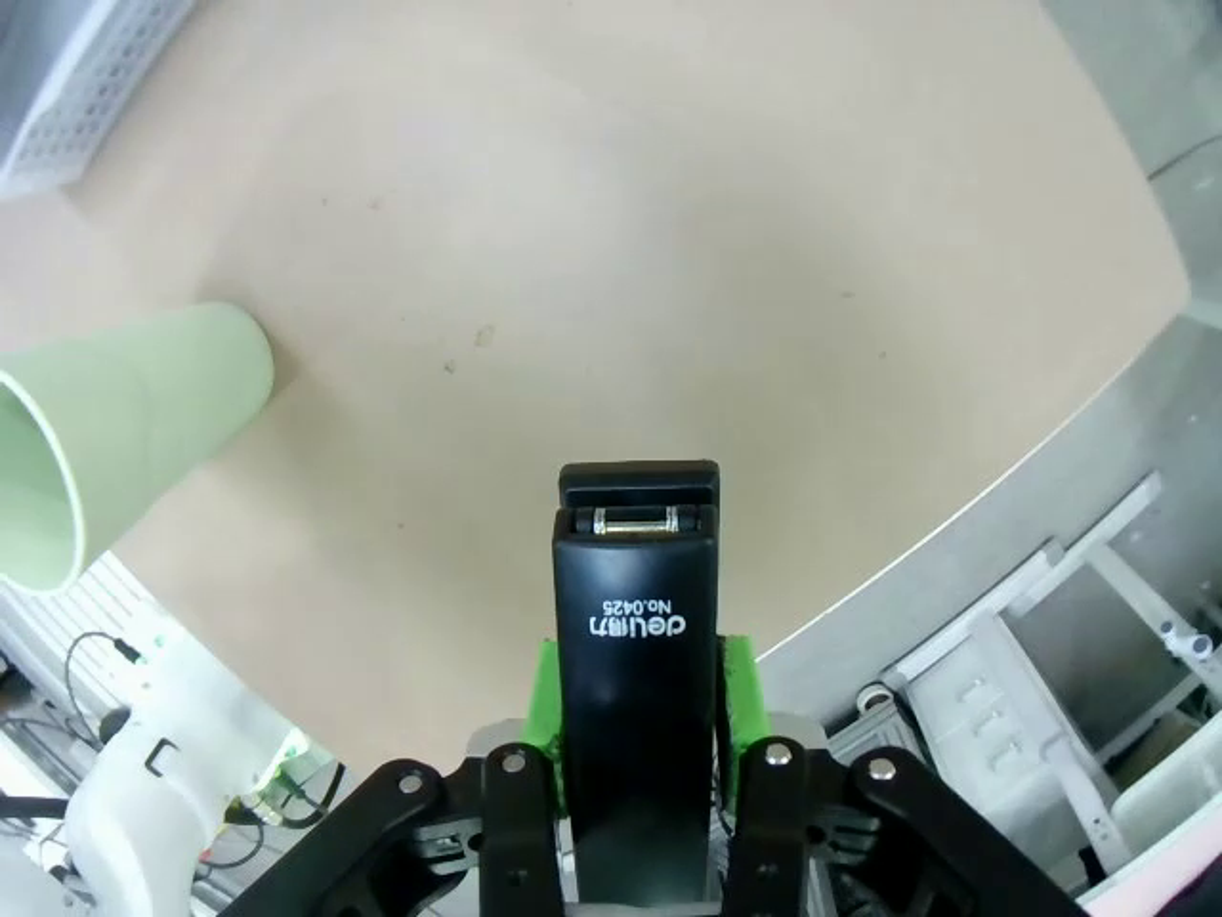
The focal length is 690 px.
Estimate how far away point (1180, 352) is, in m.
1.103
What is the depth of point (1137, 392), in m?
1.142
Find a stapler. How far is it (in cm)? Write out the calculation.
Pixel: (634, 633)
Endpoints: (558, 683), (715, 683)
Span in pixels = 715 − 558 = 157 px
Physical span ≈ 2.9 cm
Distance = focal length × physical span ÷ span in pixels = 690 × 2.9 ÷ 157 = 12.7 cm
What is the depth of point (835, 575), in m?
0.344
